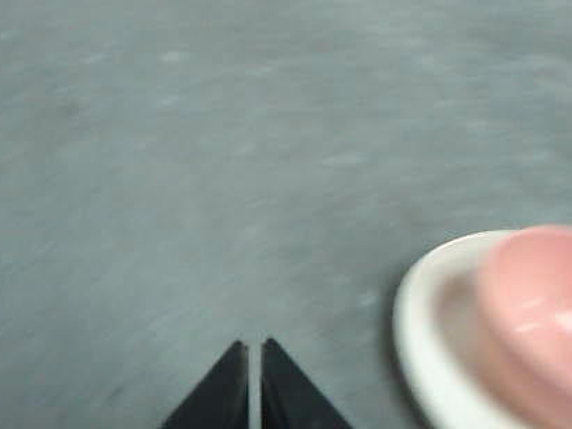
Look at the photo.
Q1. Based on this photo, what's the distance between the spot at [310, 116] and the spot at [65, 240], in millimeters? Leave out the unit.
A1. 230

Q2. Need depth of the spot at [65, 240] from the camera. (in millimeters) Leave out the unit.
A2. 352

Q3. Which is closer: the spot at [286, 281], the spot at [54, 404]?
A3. spot at [54, 404]

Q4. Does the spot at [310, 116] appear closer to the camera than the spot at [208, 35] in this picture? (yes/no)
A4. yes

